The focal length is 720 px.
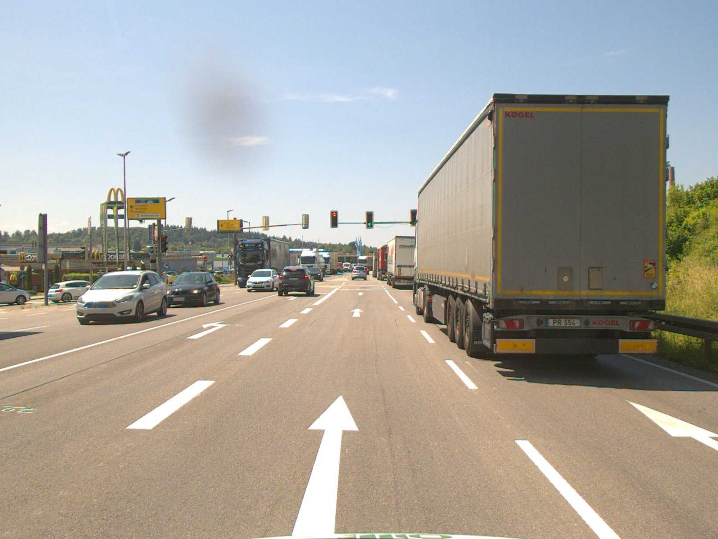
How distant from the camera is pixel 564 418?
771 cm

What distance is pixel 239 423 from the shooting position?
7177mm

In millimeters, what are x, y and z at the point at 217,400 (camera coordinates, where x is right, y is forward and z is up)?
(-1649, 8475, -1460)

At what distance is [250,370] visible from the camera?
1112 cm

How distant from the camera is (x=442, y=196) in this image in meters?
17.6

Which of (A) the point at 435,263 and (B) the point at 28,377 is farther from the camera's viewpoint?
(A) the point at 435,263

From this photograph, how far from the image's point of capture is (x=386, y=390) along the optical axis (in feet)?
30.9

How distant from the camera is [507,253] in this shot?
10102 mm

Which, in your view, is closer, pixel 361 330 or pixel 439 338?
pixel 439 338

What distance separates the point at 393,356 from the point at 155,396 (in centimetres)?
532

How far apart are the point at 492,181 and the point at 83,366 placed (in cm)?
672

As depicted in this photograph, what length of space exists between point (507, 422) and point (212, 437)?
299 cm

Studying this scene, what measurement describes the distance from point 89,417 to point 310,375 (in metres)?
3.80

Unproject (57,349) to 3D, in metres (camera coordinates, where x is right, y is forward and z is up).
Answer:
(-5.72, 13.74, -1.45)

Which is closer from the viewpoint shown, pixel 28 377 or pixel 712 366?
pixel 28 377

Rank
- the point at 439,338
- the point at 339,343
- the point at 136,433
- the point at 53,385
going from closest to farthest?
the point at 136,433 → the point at 53,385 → the point at 339,343 → the point at 439,338

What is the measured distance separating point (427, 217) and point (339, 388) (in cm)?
1240

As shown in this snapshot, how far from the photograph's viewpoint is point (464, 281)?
1384 centimetres

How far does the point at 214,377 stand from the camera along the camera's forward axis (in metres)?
10.1

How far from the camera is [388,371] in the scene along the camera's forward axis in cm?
1127

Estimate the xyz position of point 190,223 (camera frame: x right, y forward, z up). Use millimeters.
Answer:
(-16459, 70796, 4294)

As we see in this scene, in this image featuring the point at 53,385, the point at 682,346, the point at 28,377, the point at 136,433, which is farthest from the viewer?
the point at 682,346

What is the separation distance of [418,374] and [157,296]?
1406 cm
